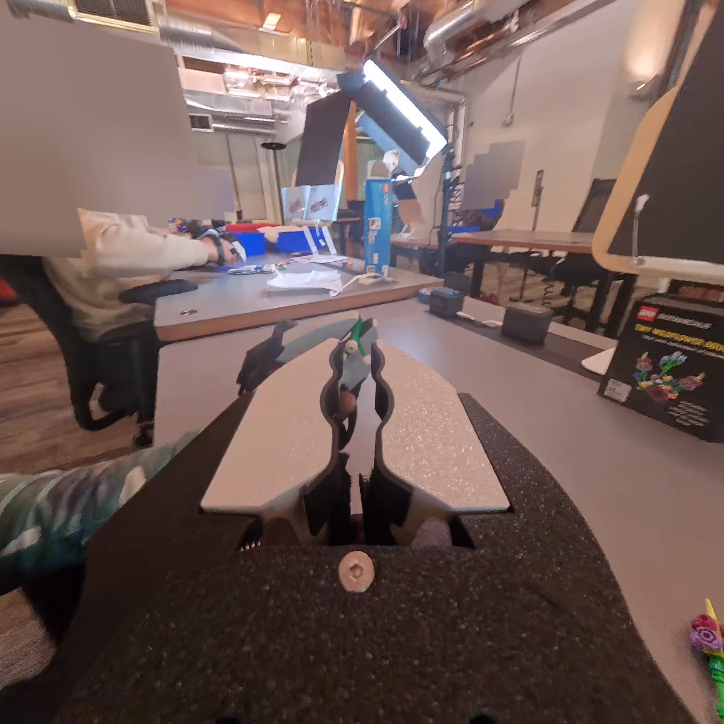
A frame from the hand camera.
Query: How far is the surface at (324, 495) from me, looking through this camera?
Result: 7cm.
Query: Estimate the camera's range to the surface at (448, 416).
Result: 9cm.
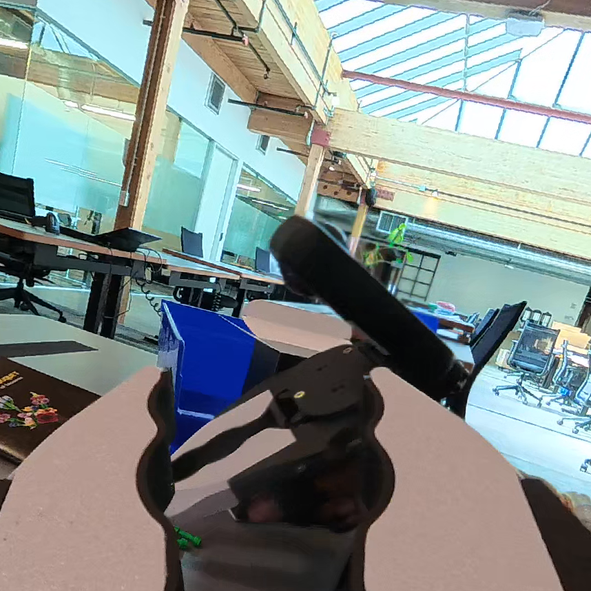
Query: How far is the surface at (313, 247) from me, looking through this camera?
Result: 26cm.
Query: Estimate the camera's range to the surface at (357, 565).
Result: 8cm.
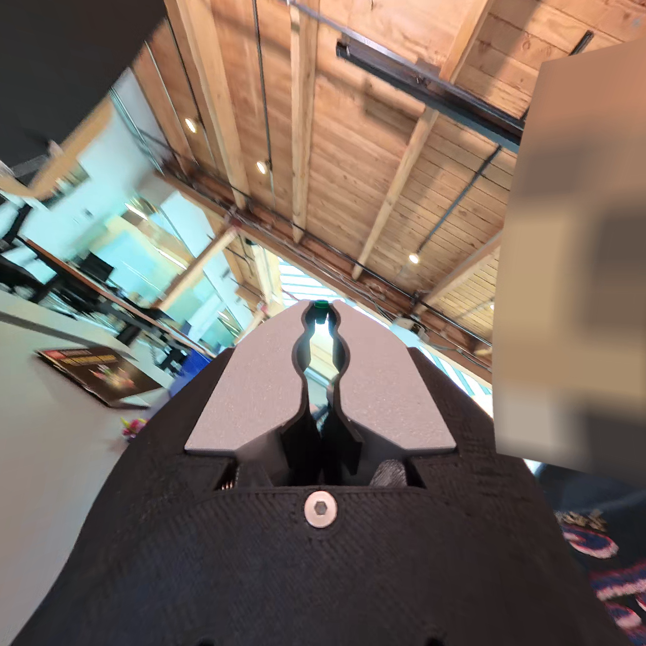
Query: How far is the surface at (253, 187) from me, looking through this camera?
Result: 483cm.
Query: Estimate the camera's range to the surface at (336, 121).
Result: 292cm.
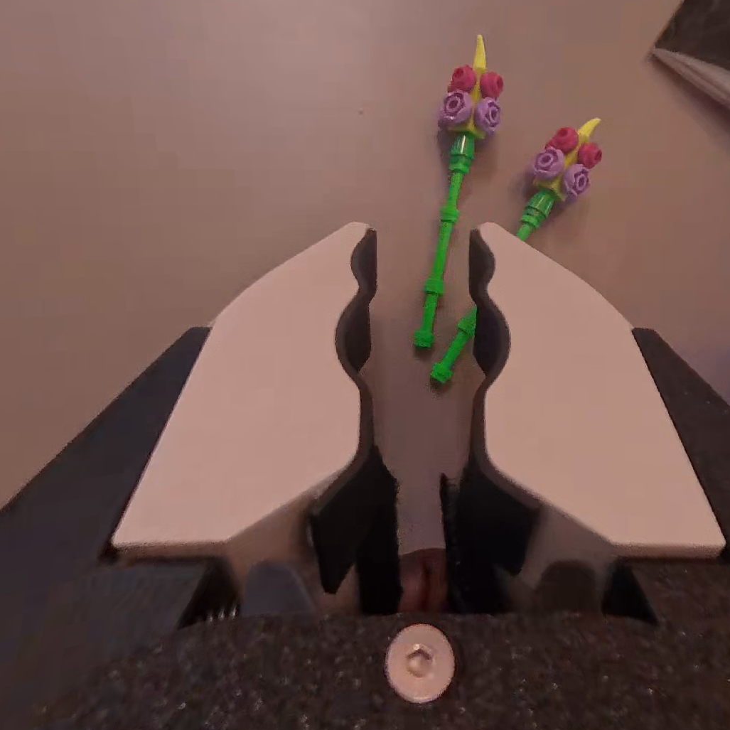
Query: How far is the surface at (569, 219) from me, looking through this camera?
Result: 17cm.
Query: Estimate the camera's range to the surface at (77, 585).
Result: 7cm.
